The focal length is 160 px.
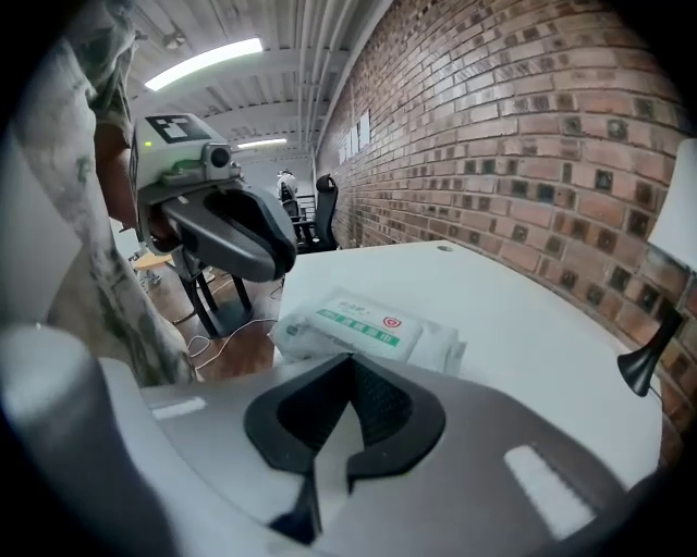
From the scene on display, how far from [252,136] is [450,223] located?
15.405 feet

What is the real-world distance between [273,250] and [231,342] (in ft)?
4.557

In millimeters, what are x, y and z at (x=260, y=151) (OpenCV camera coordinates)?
(-2360, -3242, 3413)

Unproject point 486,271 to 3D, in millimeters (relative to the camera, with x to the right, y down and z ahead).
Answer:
(352, -9, 358)

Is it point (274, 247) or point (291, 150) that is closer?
point (274, 247)

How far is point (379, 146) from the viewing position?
3.138 ft

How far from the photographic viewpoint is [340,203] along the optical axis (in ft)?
7.737

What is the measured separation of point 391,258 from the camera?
0.449 meters

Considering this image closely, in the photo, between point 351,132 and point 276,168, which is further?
point 276,168

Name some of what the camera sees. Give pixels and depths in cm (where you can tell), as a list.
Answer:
- pack (365, 327)
- office chair (323, 214): 149.7 cm

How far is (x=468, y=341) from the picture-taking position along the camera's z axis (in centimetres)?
18.5

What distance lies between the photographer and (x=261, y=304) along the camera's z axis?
147.5 centimetres

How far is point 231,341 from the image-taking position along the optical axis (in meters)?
1.057

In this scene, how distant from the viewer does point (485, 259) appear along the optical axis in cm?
42.3

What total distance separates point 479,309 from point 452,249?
32.5 centimetres

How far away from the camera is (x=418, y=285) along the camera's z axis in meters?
0.319

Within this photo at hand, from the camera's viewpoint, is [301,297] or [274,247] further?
[301,297]

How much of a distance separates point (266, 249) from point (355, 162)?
1.771 metres
